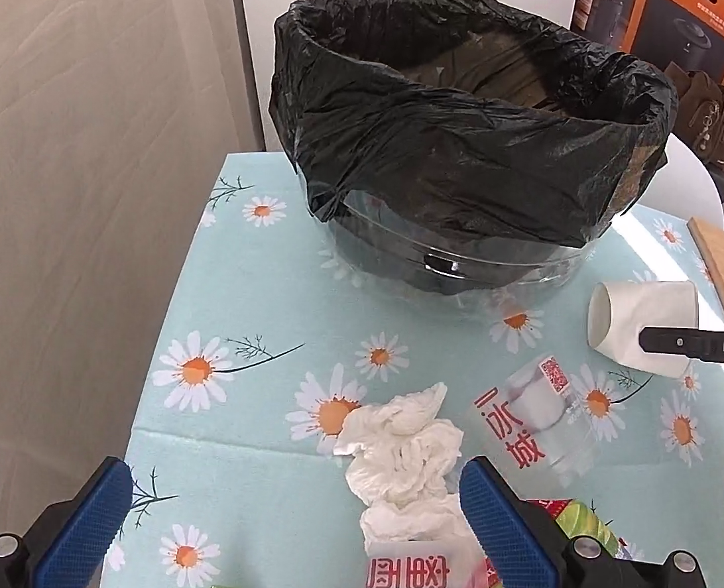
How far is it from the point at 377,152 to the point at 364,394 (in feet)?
0.518

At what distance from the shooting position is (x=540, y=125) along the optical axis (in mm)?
145

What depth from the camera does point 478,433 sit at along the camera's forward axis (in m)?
0.255

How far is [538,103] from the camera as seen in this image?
31.5 centimetres

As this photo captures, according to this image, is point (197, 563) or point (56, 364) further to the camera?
point (56, 364)

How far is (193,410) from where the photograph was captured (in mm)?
250

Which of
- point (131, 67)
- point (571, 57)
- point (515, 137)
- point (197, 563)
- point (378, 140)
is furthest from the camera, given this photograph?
point (131, 67)

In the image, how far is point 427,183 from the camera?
17.3 cm

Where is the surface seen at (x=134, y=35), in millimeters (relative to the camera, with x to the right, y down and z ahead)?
(-333, -433, 484)

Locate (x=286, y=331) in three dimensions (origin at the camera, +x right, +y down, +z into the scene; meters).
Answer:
(-0.055, 0.027, 0.291)

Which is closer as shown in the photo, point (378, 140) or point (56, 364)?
point (378, 140)

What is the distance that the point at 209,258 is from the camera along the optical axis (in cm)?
32.8

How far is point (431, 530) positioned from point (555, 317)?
0.204 metres

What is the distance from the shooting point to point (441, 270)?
23.8 centimetres

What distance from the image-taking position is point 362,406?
0.262 metres

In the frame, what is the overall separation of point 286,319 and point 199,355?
7.0cm

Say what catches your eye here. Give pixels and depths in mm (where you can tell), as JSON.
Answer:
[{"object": "clear plastic cup", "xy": [547, 419]}, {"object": "crumpled tissue", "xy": [402, 453], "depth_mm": 214}, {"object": "daisy-print cloth", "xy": [229, 313], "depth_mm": 297}, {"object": "black bag", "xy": [461, 134], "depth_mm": 153}]

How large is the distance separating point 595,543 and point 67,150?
57.1 centimetres
